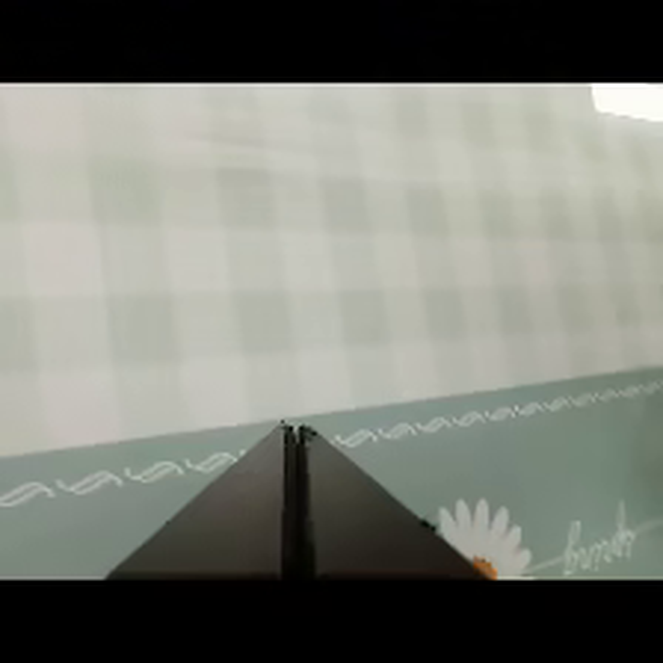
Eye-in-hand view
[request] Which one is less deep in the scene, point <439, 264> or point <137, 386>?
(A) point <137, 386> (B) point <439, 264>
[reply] A
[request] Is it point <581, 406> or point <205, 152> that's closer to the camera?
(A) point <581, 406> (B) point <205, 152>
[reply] B
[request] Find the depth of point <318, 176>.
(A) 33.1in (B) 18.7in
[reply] B
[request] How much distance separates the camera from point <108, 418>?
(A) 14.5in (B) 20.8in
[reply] A
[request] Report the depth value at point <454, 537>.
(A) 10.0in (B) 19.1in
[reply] B
